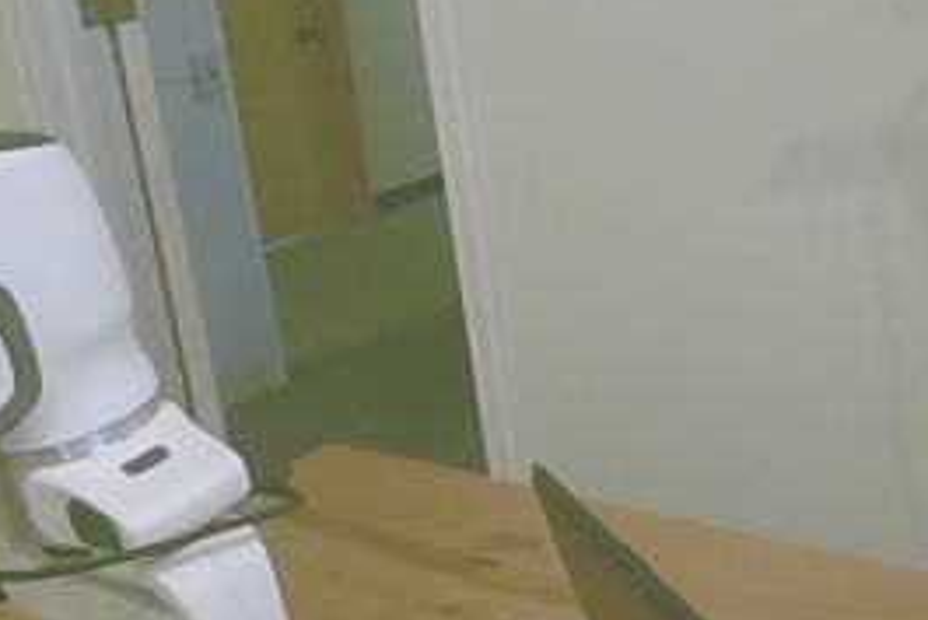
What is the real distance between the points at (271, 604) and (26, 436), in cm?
12.7
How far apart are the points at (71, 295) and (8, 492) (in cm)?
9.5
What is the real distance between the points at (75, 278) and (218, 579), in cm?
14.2
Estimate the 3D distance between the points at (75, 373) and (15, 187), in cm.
8.3
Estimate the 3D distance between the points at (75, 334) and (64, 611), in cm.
16.9
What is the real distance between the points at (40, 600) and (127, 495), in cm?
15.1
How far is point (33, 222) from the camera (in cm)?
56.9
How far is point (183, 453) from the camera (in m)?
0.605
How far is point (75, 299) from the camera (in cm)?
58.3
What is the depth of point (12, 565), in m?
0.696
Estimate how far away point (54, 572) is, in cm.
66.6
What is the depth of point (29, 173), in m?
0.570
